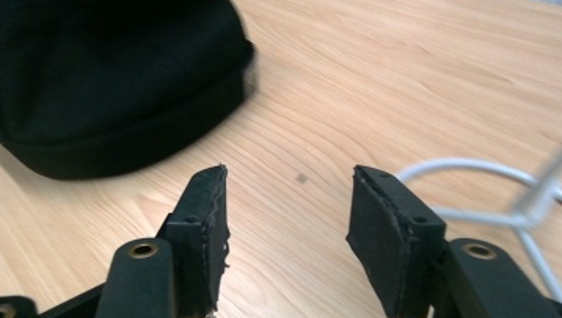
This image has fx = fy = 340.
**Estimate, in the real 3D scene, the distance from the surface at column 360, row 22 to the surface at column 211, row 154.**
roughly 23.9 centimetres

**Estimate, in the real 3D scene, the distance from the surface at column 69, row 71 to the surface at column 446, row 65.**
roughly 30.2 centimetres

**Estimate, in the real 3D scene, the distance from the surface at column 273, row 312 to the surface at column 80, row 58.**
roughly 18.8 centimetres

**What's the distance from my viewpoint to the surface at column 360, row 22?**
roughly 37.5 centimetres

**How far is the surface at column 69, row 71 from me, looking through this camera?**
roughly 20.5 centimetres

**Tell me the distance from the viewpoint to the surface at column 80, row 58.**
roughly 20.5 centimetres

